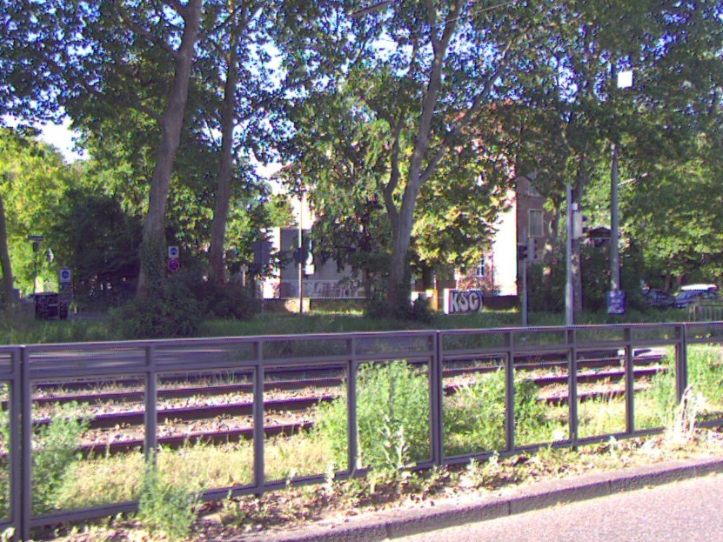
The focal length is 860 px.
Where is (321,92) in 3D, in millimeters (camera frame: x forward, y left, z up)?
(35355, 1739, 7042)

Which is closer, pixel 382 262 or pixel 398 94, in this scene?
pixel 398 94

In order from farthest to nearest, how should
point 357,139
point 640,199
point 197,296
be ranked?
point 357,139, point 640,199, point 197,296

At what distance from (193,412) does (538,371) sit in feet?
23.2

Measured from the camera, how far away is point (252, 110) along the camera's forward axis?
1218 inches

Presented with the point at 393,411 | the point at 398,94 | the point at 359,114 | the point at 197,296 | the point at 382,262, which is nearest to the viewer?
the point at 393,411

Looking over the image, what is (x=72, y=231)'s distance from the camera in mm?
51971

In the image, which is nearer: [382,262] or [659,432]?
[659,432]

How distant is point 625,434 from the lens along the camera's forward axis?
24.3 ft

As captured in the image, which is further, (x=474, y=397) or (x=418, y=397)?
(x=474, y=397)

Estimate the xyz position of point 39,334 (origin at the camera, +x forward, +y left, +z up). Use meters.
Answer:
(19.63, 7.72, -1.47)

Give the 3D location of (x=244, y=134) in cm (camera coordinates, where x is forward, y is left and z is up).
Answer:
(3111, 431, 483)

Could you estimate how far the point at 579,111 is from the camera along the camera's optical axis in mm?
33735

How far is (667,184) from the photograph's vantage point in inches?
1824

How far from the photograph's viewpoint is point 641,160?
44529mm

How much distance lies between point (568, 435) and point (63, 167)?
56.9 meters

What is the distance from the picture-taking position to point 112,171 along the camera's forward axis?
147 feet

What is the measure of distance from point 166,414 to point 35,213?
1929 inches

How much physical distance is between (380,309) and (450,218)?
98.6 ft

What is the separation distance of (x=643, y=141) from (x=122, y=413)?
3751 centimetres

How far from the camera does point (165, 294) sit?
22.8m

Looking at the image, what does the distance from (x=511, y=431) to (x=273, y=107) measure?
81.7 feet

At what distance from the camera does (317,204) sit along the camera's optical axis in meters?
60.6
